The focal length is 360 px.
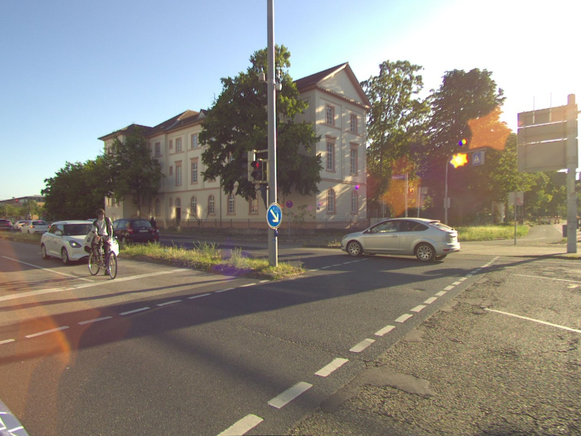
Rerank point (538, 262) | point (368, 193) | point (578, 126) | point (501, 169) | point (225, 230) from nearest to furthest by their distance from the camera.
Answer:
point (538, 262) < point (578, 126) < point (225, 230) < point (501, 169) < point (368, 193)

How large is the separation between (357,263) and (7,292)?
9112 millimetres

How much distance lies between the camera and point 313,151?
31815 millimetres

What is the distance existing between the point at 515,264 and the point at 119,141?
48.6 meters

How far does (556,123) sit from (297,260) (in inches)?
503

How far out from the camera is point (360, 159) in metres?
37.5

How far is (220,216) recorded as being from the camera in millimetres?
40213

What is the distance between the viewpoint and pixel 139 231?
59.8 feet

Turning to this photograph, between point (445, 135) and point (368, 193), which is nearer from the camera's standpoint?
point (445, 135)

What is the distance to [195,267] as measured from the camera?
1077 centimetres

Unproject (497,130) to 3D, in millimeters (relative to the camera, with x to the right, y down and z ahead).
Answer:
(19829, -8131, 35741)

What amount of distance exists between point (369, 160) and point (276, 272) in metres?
38.4

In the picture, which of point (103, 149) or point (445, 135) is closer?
point (445, 135)

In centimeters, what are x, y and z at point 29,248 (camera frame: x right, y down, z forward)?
(-1427, 161, 1917)

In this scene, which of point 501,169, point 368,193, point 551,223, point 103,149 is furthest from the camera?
point 551,223

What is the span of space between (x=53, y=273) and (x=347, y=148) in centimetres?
2958

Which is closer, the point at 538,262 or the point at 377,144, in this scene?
the point at 538,262

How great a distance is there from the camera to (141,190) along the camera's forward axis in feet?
149

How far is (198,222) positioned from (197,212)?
423cm

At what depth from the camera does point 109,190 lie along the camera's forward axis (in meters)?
44.5

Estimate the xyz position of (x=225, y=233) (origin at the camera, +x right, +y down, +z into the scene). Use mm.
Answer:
(-6026, 1428, 33281)

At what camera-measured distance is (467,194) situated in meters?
35.6

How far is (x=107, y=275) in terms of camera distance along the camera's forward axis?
9489 mm
